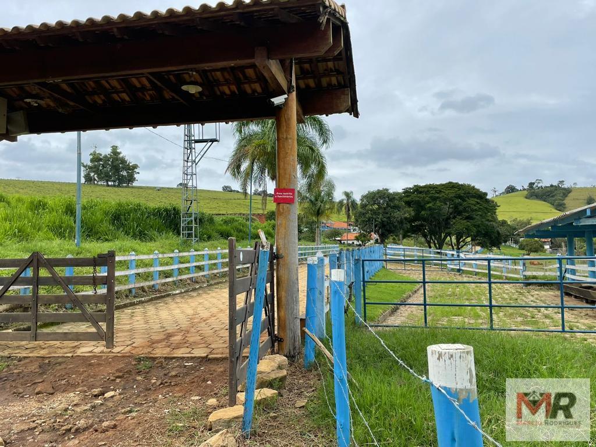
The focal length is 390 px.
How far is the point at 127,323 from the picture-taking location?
7.59 metres

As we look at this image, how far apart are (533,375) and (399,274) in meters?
17.9

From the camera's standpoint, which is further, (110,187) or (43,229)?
(110,187)

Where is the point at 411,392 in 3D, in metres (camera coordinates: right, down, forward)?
(1.03, 1.54, 3.56)

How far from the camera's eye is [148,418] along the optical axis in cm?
366

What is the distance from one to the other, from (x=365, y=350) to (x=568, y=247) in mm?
18765

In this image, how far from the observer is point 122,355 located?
5445 mm

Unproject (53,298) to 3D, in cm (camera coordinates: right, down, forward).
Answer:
(-354, 109, 567)

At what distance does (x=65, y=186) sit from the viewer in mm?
53719

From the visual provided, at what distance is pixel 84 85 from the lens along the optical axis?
634 cm

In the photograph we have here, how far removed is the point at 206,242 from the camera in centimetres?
2125

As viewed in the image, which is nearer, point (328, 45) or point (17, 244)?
point (328, 45)

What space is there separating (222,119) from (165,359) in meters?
3.96

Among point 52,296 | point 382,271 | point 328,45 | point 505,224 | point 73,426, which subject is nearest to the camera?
point 73,426

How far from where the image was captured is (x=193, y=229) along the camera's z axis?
62.5 feet

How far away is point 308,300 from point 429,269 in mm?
21815

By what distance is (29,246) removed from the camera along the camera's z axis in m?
11.6

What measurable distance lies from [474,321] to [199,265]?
30.9ft

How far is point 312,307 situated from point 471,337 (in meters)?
2.25

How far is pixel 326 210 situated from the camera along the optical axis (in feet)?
124

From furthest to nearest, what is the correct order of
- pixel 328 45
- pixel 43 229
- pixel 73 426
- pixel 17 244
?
pixel 43 229 → pixel 17 244 → pixel 328 45 → pixel 73 426

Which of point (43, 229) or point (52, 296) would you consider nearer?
point (52, 296)

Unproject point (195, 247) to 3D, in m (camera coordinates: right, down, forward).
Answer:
(-4.76, 1.09, 18.12)
